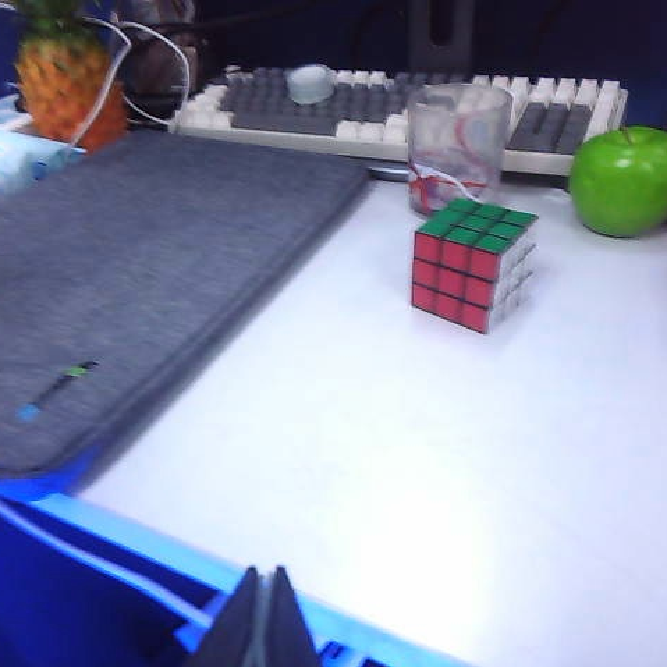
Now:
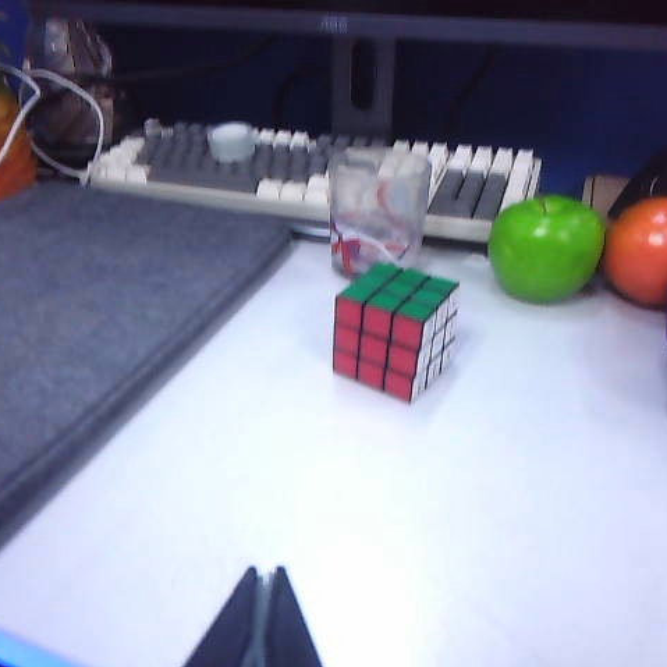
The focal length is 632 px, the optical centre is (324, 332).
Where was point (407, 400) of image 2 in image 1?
[483, 331]
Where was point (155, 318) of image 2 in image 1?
[244, 256]
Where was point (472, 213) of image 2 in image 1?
[553, 147]
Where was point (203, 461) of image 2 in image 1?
[293, 383]
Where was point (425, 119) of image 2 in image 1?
[505, 52]
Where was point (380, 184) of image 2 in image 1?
[459, 120]
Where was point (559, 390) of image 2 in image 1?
[636, 322]
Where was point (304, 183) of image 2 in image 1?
[381, 122]
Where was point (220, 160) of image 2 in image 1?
[299, 103]
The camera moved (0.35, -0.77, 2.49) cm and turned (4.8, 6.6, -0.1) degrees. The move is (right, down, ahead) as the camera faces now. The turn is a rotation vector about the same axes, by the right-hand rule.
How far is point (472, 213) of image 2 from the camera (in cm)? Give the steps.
Same point in image 1: (553, 147)
Lens distortion: small
With the camera's turn undone = (553, 147) rotated by (-4.8, -6.6, 0.1) degrees = (470, 209)
Parallax in y = 209 - 213 = -4 px, too small to triangulate
Depth ≈ 52.6 cm
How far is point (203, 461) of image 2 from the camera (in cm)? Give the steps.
Same point in image 1: (293, 383)
Lens distortion: small
With the camera's turn undone = (293, 383) rotated by (-4.8, -6.6, 0.1) degrees = (218, 438)
Parallax in y = 438 - 461 = -23 px
Pixels from centre = 438 - 332 = 106 px
Depth = (focal length · move down - pixels from centre · move ahead) / parallax = (632 · (-0.77) - 106 · 2.49) / (-23) = (-486.64 - 263.94) / (-23) = -750.58 / (-23) = 32.6 cm
